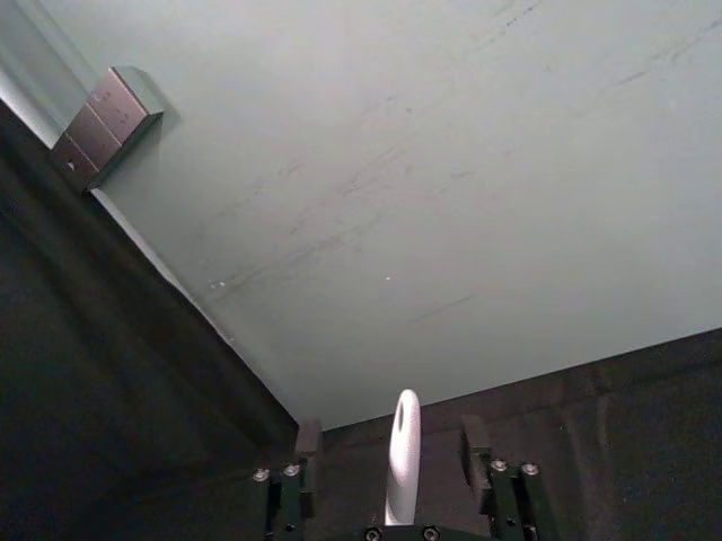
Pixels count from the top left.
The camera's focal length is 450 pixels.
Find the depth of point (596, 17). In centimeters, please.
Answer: 50.3 cm
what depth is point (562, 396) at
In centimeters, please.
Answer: 34.9 cm
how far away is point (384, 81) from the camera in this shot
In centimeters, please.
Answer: 60.8 cm
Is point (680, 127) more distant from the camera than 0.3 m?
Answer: Yes
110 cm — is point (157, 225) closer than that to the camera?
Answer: Yes
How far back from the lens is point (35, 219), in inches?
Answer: 31.7 in
